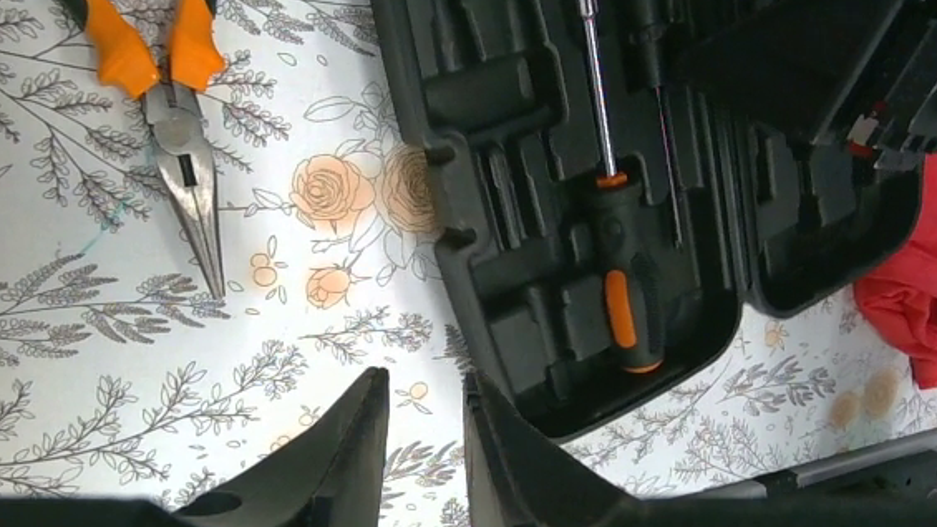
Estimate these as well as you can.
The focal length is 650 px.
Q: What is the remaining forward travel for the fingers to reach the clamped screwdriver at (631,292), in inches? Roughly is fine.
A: Around 4 inches.
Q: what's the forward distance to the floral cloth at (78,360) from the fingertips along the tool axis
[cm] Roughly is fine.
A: Around 5 centimeters.
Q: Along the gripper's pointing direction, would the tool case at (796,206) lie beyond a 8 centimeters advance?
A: Yes.
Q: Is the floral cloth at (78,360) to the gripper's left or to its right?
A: Left.
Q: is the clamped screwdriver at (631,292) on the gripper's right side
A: Yes.
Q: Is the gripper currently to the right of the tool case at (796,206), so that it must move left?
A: No.
